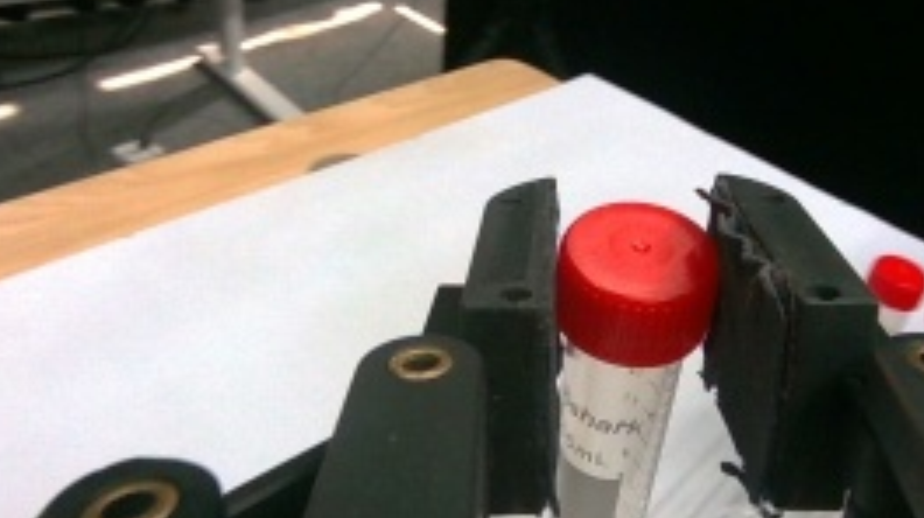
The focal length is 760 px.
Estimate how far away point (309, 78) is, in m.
1.886
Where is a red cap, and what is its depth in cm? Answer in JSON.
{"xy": [638, 260], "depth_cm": 8.9}
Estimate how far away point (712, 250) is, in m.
0.090
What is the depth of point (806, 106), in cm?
114.3
